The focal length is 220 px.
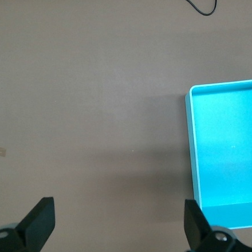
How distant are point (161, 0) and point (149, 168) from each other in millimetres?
431

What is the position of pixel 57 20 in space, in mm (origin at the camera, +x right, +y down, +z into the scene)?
(-177, -271, 572)

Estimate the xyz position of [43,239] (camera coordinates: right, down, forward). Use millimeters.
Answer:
(-50, 69, 136)

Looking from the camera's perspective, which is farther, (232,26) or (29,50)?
(29,50)

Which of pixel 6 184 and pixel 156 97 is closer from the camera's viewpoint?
pixel 156 97

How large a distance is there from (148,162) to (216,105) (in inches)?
8.94

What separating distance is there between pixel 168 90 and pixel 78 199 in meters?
0.37

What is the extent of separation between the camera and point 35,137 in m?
0.59

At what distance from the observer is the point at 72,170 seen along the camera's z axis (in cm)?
59.2

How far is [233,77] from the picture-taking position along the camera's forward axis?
21.60 inches

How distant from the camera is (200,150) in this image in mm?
564

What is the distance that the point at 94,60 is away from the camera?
0.57 metres

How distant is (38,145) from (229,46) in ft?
1.83

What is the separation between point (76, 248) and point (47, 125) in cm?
34.1

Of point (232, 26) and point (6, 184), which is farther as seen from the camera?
point (6, 184)

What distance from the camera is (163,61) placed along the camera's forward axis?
0.56 m

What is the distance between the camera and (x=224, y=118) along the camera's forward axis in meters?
0.55

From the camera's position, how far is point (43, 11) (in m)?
0.57

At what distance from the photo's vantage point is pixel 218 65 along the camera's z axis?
550mm

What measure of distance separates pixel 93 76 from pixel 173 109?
223mm

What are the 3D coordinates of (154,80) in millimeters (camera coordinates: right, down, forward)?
(74, -118, 563)
